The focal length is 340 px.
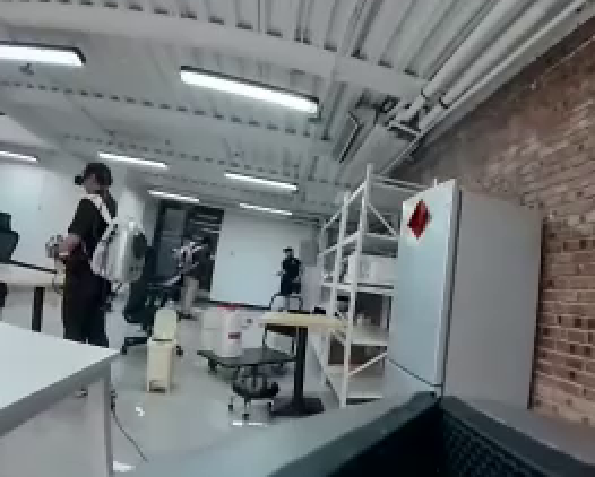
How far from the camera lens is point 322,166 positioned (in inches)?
195.64

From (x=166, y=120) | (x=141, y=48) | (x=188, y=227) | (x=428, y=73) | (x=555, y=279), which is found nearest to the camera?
(x=555, y=279)

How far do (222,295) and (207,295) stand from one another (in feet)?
0.89

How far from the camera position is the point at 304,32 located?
2557 millimetres

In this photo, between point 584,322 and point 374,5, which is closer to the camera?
point 584,322

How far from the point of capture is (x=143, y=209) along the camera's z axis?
18.733 feet

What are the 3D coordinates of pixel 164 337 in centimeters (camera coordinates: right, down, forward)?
(-110.8, 78.9, 285.2)

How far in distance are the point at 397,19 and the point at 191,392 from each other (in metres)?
3.26

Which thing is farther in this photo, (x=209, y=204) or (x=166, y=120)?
(x=209, y=204)

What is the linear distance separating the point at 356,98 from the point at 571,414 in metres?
3.29

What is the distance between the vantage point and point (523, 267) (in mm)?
1264

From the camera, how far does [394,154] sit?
3.80 metres

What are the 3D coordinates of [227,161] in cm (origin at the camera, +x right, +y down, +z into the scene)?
(-110.8, -117.2, 547.4)

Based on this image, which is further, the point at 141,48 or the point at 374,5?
the point at 141,48

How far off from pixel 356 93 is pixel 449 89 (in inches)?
46.61

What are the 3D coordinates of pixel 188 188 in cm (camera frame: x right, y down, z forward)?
(-168.3, -74.7, 548.4)

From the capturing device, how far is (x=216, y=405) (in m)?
2.57

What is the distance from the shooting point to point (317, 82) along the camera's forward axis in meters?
3.24

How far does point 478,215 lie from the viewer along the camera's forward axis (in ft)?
4.14

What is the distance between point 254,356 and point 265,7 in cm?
313.2

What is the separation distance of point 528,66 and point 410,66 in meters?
1.13

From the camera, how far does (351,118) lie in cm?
332.4

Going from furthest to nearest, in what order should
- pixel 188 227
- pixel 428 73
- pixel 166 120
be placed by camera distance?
pixel 188 227 > pixel 166 120 > pixel 428 73
